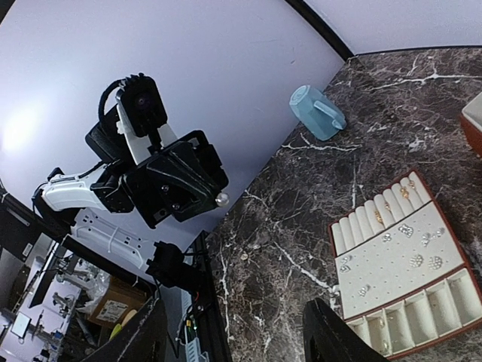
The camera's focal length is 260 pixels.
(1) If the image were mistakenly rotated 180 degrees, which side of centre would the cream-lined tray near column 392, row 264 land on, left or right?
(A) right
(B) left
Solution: B
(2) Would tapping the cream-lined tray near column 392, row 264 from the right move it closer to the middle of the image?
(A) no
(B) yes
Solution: B
